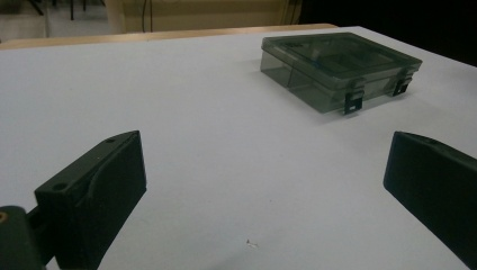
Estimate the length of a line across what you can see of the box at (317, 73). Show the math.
Real size ≈ 21.3 cm
Edge pixels: (263, 73), (414, 73)
Size in pixels = 414 − 263 = 151 px
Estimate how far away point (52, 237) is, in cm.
5.8
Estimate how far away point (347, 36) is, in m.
0.414
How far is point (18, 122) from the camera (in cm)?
21.3
